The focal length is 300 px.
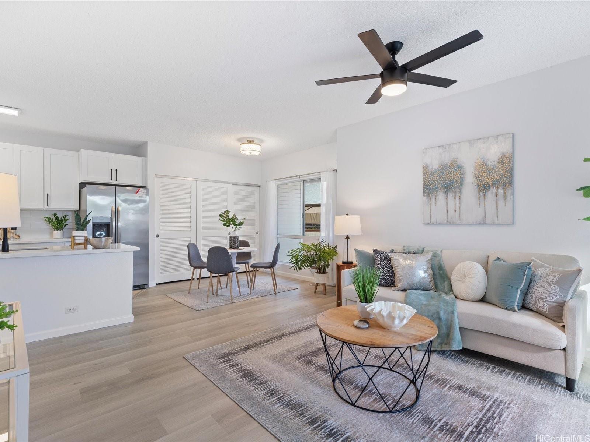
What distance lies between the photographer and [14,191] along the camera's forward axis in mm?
2084

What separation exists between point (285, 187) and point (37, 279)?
4.62m

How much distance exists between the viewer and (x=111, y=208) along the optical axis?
5.08 m

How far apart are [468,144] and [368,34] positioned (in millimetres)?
2120

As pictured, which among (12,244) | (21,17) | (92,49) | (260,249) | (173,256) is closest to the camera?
(21,17)

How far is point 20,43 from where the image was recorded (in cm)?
244

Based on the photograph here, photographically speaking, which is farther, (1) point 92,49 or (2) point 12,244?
(2) point 12,244

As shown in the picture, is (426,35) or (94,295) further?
(94,295)

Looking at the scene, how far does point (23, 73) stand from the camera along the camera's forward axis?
9.56ft

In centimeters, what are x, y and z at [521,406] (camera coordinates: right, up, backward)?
(146, -119, -196)

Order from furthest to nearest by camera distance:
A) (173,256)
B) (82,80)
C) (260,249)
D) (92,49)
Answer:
1. (260,249)
2. (173,256)
3. (82,80)
4. (92,49)

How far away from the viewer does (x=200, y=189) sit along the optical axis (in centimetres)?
625

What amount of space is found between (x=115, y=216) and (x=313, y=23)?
177 inches

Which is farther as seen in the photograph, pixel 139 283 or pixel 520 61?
pixel 139 283

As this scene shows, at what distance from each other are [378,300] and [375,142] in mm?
2262

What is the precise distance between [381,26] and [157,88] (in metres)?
2.37

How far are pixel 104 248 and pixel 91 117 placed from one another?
200cm

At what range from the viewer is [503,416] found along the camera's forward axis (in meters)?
1.85

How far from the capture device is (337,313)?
2.33 metres

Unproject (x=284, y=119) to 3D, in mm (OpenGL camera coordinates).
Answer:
(-149, 1439, -4301)

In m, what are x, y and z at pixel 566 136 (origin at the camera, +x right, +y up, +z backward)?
(2.51, 0.79, -2.81)

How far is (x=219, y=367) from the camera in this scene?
2461mm

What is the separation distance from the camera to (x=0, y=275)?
2.84 meters
